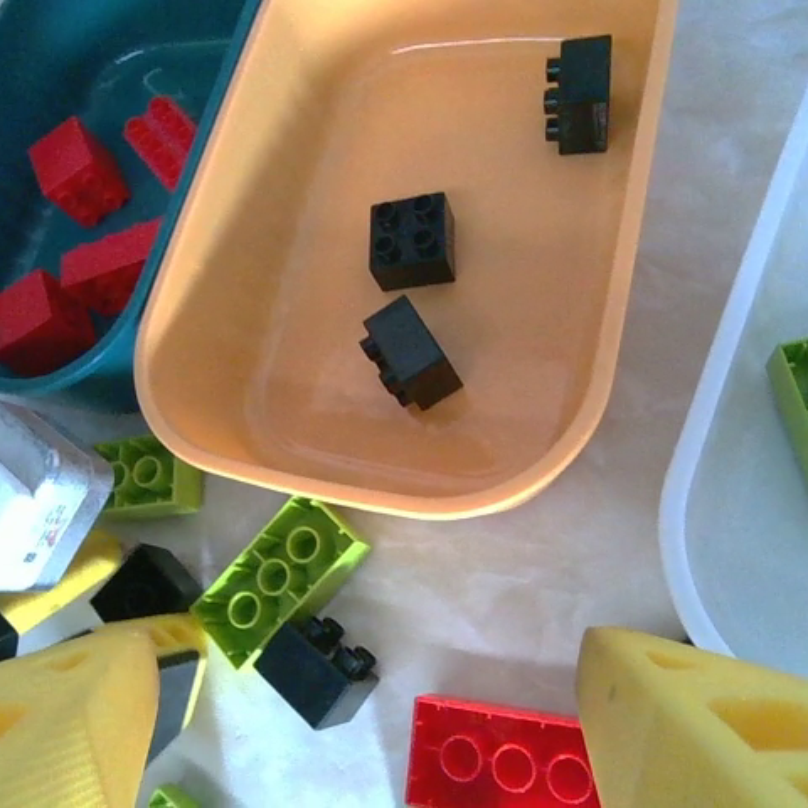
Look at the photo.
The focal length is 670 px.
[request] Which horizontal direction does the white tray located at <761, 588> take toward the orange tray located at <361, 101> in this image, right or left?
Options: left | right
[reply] left
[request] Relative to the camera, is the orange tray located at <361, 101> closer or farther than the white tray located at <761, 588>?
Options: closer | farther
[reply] farther
